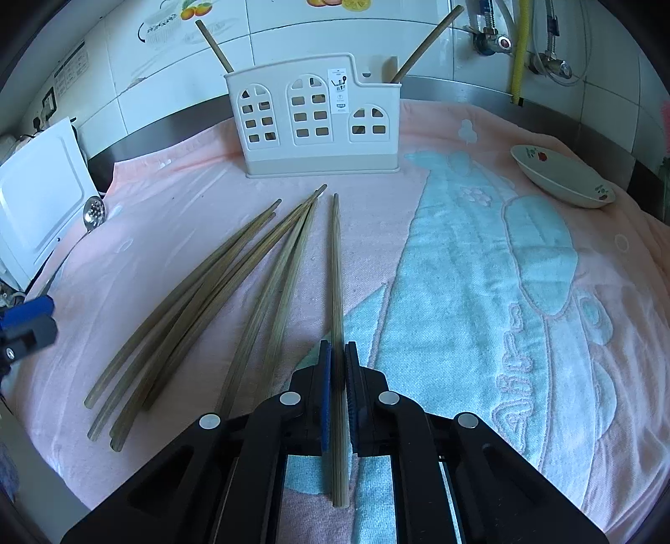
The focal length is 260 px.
How far away from the viewer does the spot at pixel 488,463 sit?
Answer: ~0.046 m.
Is the spot at pixel 246,292 nearer the camera than the spot at pixel 310,429 is?
Answer: Nope.
What's the range from the camera to the spot at pixel 449,427?
Answer: ~0.068 m.
If I'm looking through this camera, how far away is the spot at pixel 188,298?
Answer: ~0.164 m.
How far away does the spot at pixel 313,289 sit from the point where this was shot?
Answer: ~0.162 m.
